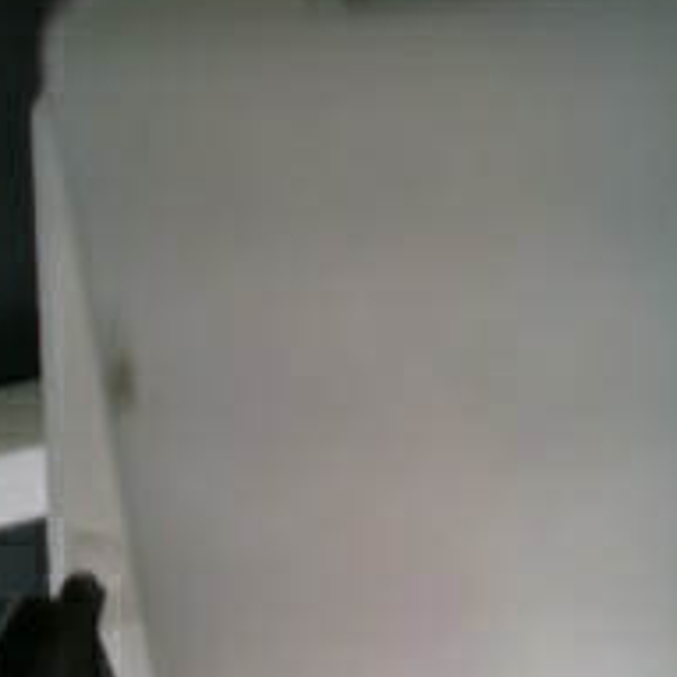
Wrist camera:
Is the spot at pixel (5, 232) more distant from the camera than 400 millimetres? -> no
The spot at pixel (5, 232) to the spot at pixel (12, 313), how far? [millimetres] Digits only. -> 22
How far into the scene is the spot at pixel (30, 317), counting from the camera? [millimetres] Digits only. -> 239
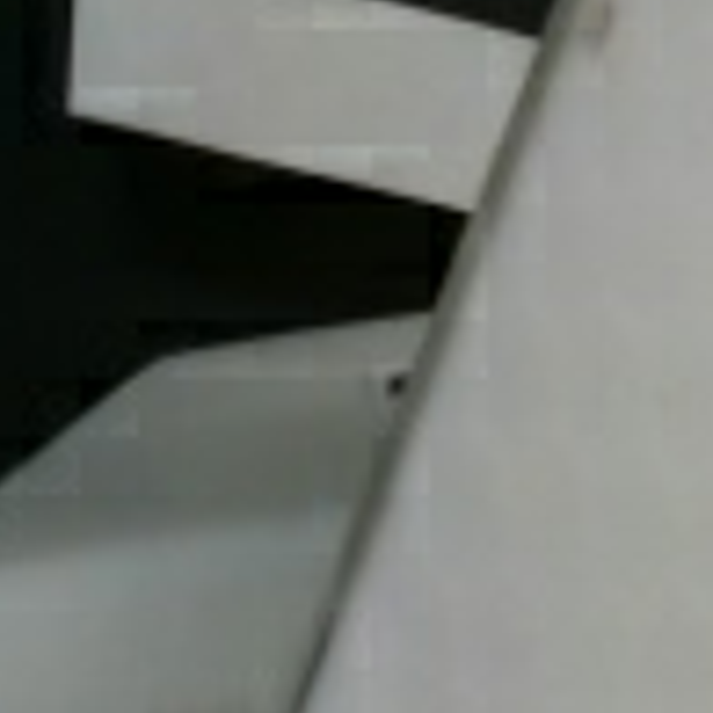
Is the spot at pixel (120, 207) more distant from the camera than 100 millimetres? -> yes
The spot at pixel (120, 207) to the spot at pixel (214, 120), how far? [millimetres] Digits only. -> 44
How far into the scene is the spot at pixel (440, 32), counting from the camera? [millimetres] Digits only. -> 219
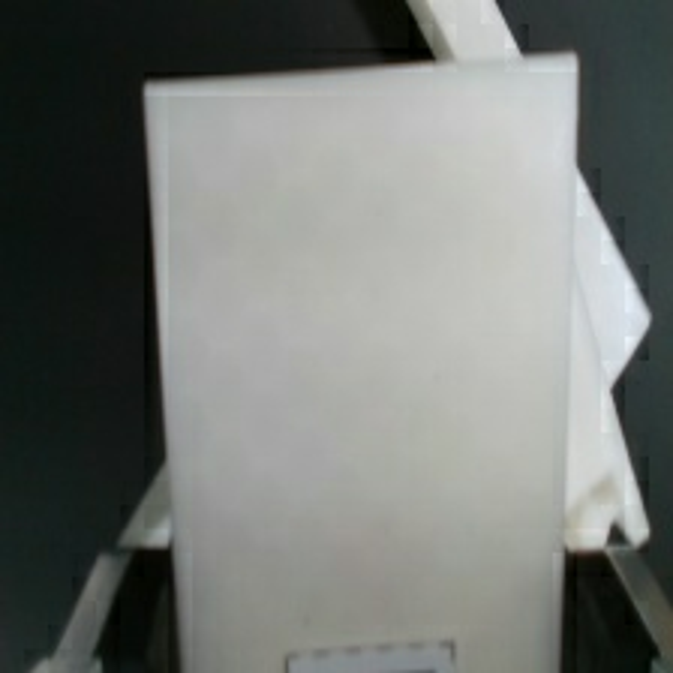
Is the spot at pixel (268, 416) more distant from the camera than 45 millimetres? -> yes
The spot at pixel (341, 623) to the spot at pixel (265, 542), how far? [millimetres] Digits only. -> 20
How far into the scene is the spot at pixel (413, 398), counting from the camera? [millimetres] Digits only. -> 102
